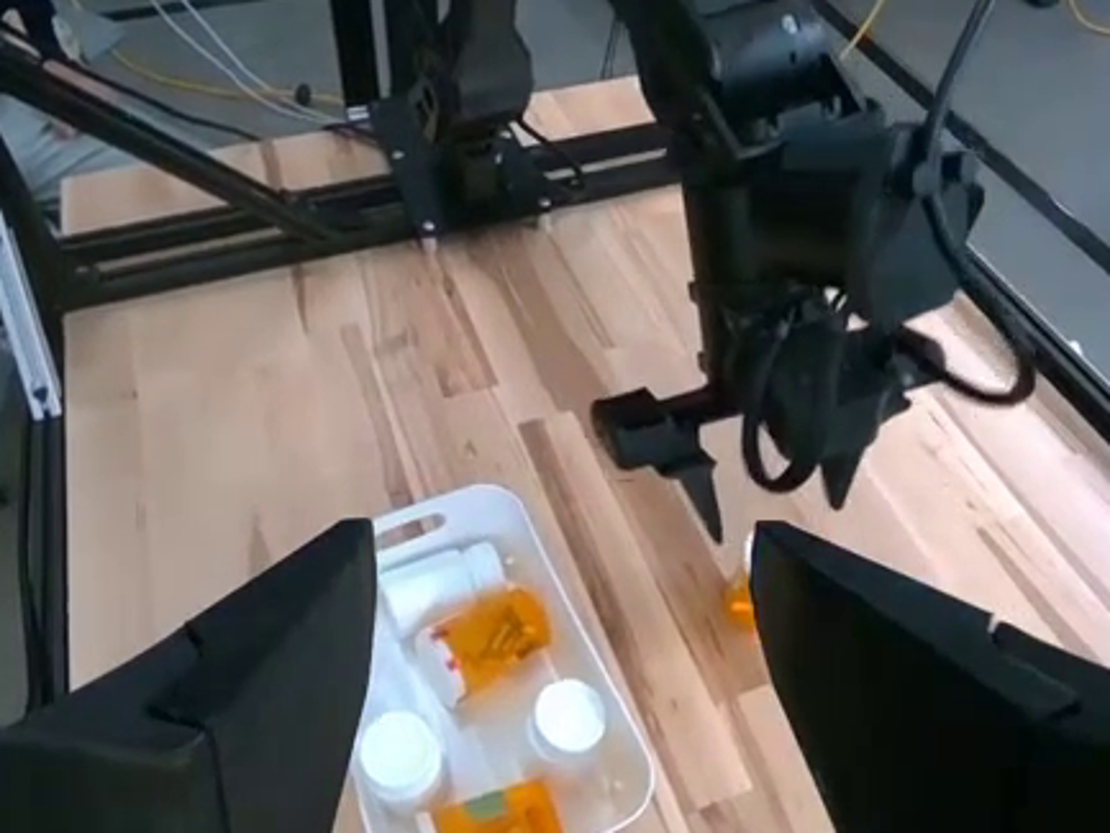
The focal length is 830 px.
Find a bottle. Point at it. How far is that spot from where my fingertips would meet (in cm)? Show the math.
Where the fingertips would meet: at (575, 551), depth ≈ 10.9 cm
Bottle: at (490, 636), depth ≈ 49.0 cm
Forward = object depth - fingertip depth = 49.0 - 10.9 = 38.1 cm
Right of the fingertips ≈ -1.3 cm
Down from the fingertips ≈ 11.5 cm
Straight-line distance = √(forward² + right² + down²) = √(38.1² + (-1.3)² + 11.5²) = 39.8 cm
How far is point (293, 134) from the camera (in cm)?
84.1
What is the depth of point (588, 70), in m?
2.52
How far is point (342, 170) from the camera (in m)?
0.80
